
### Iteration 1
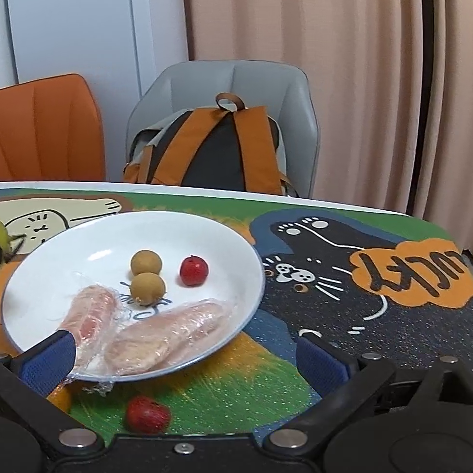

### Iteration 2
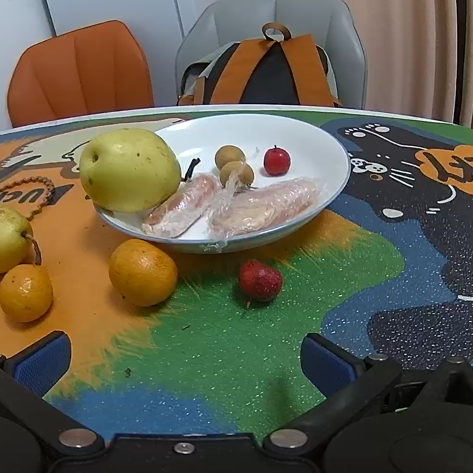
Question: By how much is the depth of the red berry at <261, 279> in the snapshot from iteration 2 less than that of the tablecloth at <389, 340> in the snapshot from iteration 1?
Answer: 4.2 cm.


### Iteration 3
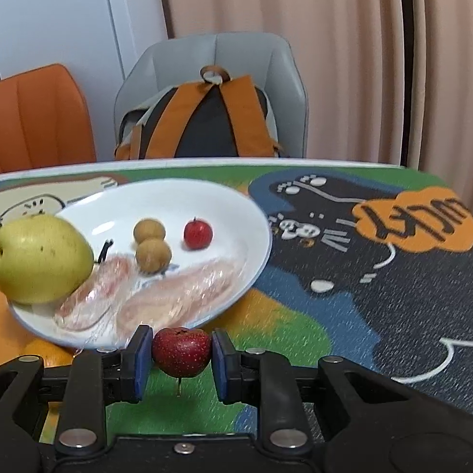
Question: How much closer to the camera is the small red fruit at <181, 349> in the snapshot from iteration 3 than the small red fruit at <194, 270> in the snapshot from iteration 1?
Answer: 18.0 cm.

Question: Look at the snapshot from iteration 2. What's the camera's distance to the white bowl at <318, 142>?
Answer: Roughly 29.2 cm.

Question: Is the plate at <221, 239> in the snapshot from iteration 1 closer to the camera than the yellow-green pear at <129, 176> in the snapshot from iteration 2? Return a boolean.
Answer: False

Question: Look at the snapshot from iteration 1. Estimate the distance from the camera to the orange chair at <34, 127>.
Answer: Roughly 106.5 cm.

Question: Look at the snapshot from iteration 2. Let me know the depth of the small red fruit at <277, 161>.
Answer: Roughly 30.2 cm.

